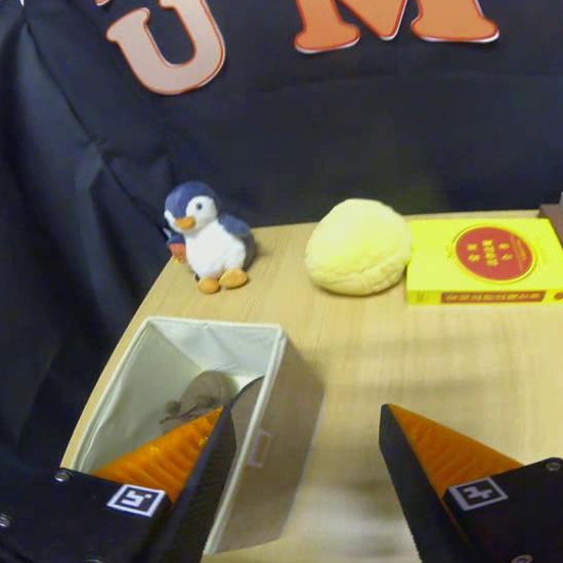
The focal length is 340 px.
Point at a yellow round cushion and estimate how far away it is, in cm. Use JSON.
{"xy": [358, 247], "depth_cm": 47.8}
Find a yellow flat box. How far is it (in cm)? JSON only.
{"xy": [489, 262], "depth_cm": 47.5}
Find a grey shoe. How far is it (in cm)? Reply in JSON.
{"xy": [204, 394], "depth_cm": 41.7}
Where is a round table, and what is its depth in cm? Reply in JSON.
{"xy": [542, 377], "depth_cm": 34.7}
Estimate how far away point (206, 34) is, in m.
0.495
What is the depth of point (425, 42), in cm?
41.3
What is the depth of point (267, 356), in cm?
37.7
